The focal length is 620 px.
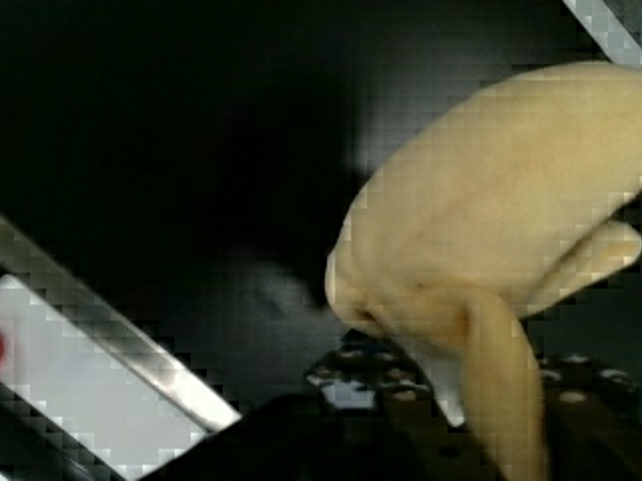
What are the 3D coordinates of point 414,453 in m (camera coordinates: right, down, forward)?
(0.013, 0.030, 0.087)

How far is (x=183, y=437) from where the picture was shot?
43.4cm

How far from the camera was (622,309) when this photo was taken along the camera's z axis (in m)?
0.400

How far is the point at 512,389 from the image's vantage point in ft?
0.409

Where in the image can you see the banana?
(512,231)

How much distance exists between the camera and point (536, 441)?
0.120 meters

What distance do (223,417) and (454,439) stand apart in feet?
1.080

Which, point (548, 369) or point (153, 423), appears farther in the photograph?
point (153, 423)

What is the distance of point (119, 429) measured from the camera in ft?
1.435

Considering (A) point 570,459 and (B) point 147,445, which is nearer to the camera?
(A) point 570,459

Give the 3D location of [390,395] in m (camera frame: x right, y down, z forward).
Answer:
(0.013, 0.029, 0.116)

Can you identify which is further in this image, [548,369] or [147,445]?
[147,445]

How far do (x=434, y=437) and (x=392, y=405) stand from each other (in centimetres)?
2.1

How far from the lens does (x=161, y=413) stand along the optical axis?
0.434 metres

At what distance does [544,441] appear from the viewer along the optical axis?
4.91 inches

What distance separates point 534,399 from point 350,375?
0.037 metres

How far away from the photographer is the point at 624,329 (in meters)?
0.401
